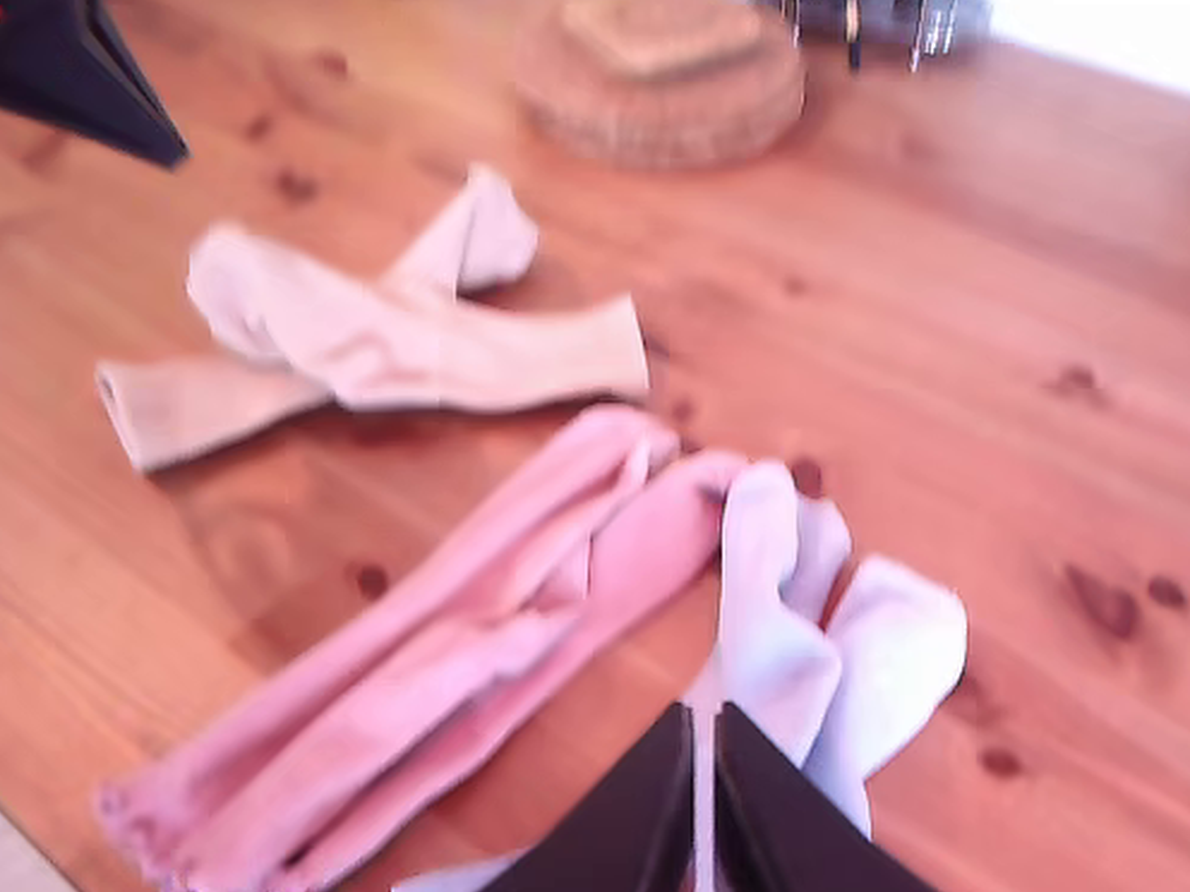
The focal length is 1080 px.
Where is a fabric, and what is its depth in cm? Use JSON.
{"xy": [277, 802], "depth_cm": 33.4}
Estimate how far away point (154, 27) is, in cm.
75.7
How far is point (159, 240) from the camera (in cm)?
58.2
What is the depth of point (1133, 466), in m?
0.475
